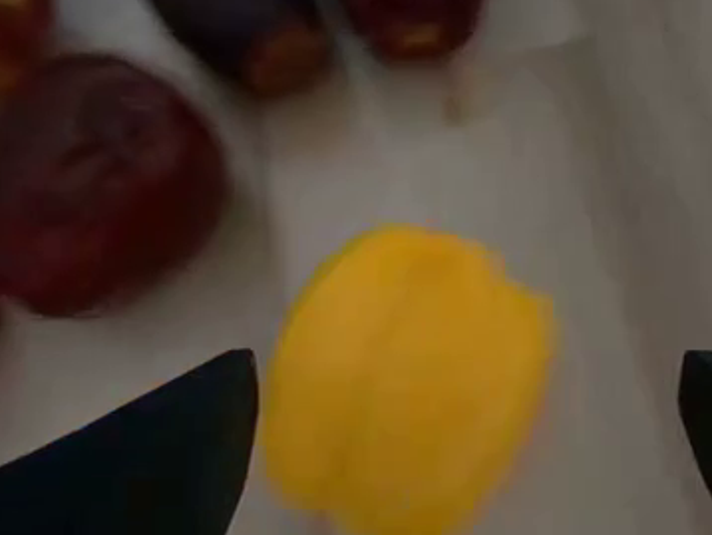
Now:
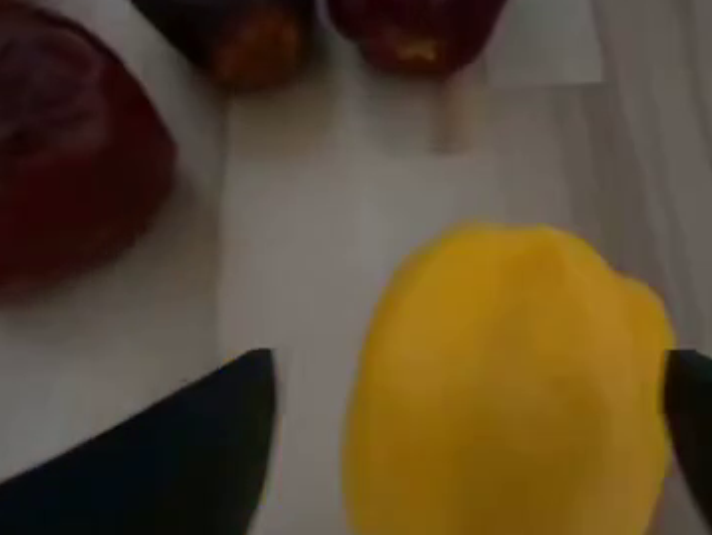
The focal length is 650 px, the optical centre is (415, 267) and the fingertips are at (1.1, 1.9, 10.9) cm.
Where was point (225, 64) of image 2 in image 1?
[256, 76]
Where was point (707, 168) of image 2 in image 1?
[685, 100]
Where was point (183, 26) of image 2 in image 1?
[218, 51]
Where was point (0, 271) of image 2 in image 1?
[110, 278]
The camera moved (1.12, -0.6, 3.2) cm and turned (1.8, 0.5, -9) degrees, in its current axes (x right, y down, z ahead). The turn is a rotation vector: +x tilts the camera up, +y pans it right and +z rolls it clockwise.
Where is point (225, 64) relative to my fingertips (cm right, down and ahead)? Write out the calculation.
Same point in image 1: (256, 76)
Lens distortion: small
With the camera's turn undone = (256, 76) rotated by (-1.8, -0.5, 9) degrees = (282, 75)
Shift in x = 282 − 225 = 57 px
Pixels from centre = 282 − 415 = -133 px
Depth = (focal length × move right − pixels from centre × move ahead) / shift = (650 × 1.12 − (-133) × 3.2) / 57 = (728 − (-425.6)) / 57 = 1153.6 / 57 = 20.2 cm
Right of the camera = (x − centre x) × depth / focal length = (225 − 415) × 20.2 / 650 = -5.9 cm
Down from the camera = (y − centre y) × depth / focal length = (64 − 267) × 20.2 / 650 = -6.3 cm
Offset = (right, down, depth) − fingertips = (-5.9, -6.3, 20.2) − (1.1, 1.9, 10.9) = (-7.0, -8.2, 9.3) cm
Is that point where the fingertips would close? no
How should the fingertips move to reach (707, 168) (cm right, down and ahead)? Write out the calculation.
Same point in image 1: (685, 100)
Lens distortion: small
With the camera's turn undone = (685, 100) rotated by (-1.8, -0.5, 9) degrees = (698, 165)
Shift in x = 698 − 707 = -9 px, too small to triangulate
Depth ≈ 21.2 cm
Right of the camera = (x − centre x) × depth / focal length = (707 − 415) × 21.2 / 650 = 9.5 cm
Down from the camera = (y − centre y) × depth / focal length = (168 − 267) × 21.2 / 650 = -3.2 cm
Offset = (right, down, depth) − fingertips = (9.5, -3.2, 21.2) − (1.1, 1.9, 10.9) = (8.4, -5.1, 10.3) cm
Is that point where the fingertips would close? no
